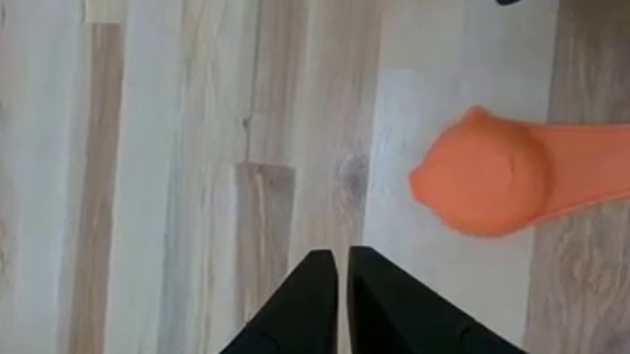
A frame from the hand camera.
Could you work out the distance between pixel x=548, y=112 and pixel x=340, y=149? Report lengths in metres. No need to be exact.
About 0.11 meters.
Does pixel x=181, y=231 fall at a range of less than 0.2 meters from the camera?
Nope.
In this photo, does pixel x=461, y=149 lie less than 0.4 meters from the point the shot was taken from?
Yep.
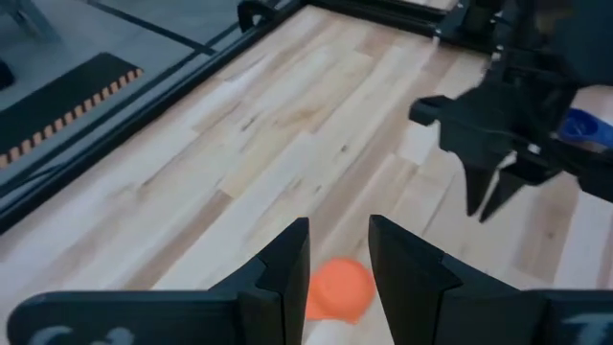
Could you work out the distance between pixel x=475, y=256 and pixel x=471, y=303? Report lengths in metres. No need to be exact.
About 0.34 meters.
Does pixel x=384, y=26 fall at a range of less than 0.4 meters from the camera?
Nope.
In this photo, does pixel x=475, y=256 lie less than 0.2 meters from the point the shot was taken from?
Nope.
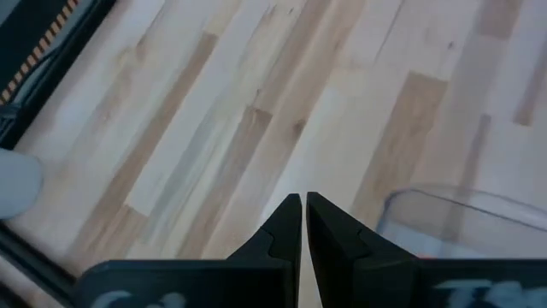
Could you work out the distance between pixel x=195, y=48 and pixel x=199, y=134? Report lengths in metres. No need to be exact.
About 0.14 meters.
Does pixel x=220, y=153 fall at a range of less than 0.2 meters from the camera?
Nope.
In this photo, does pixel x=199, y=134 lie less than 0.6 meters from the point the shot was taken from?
Yep.
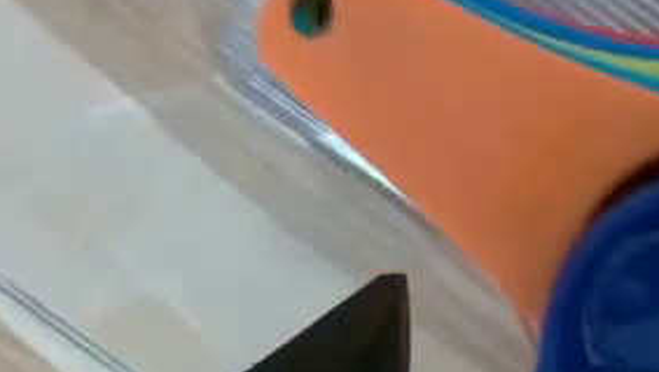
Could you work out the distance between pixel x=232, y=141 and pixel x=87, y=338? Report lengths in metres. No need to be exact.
About 0.08 meters.
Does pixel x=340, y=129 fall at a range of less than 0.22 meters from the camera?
Yep.
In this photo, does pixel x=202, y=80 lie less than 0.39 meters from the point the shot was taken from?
Yep.
